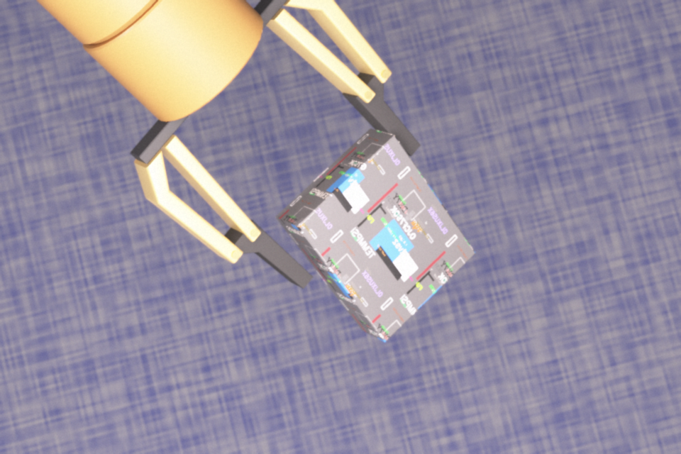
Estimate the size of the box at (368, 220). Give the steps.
Real span ≈ 9.4 cm
Opposite edges: (328, 167), (429, 299)
Apparent span = sqrt((429 - 328)^2 + (299 - 167)^2) = 166 px
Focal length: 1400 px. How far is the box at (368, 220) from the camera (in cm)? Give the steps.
Distance = focal length * real span / apparent span = 1400 * 9.4 / 166 = 79.3 cm
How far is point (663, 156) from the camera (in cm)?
109.5
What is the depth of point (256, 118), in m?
1.098
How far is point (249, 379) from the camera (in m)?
1.071
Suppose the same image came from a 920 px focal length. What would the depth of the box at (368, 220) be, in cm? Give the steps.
Distance = focal length * real span / apparent span = 920 * 9.4 / 166 = 52.1 cm
